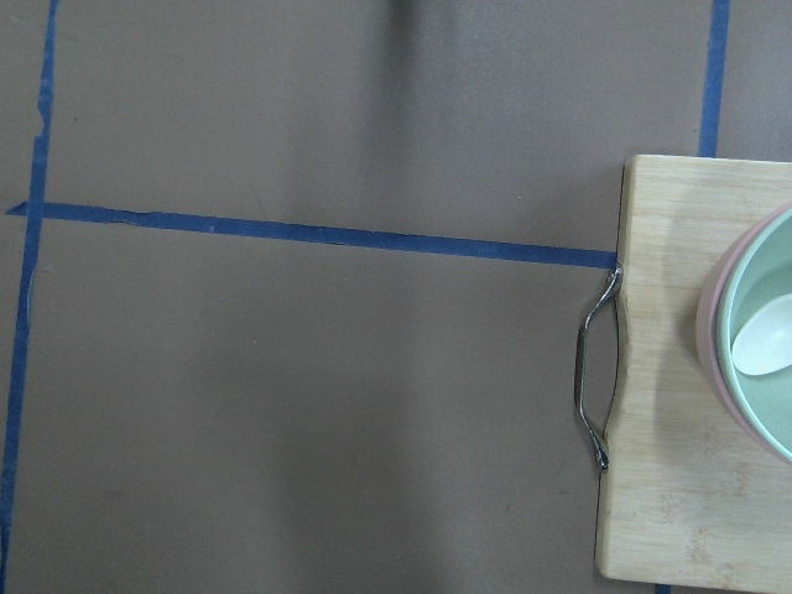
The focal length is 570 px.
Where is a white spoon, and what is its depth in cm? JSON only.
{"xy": [762, 343], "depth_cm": 28.7}
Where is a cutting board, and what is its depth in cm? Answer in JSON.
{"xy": [697, 498], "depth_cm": 31.9}
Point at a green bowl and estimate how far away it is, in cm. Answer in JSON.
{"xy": [760, 277], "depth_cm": 29.0}
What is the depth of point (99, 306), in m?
0.355
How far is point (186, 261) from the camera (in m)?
0.352
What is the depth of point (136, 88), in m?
0.355
